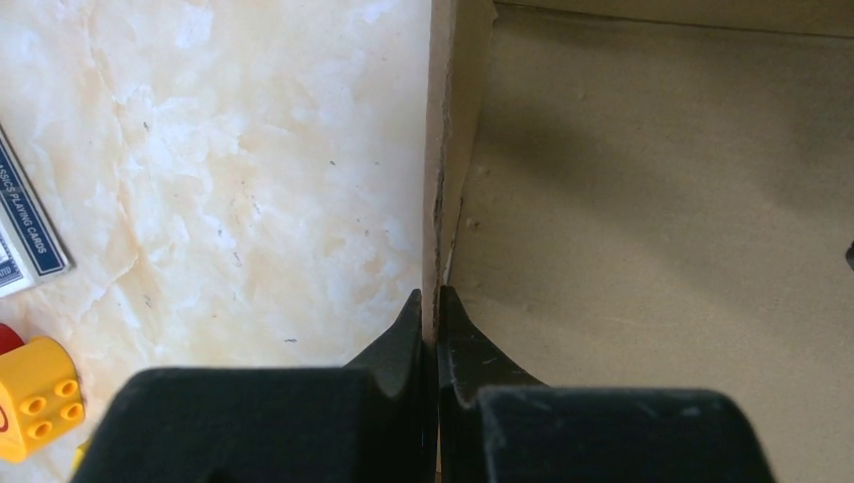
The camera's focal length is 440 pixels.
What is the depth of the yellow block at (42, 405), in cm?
24.4
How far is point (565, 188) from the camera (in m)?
0.138
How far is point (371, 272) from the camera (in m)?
0.170
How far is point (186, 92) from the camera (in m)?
0.173
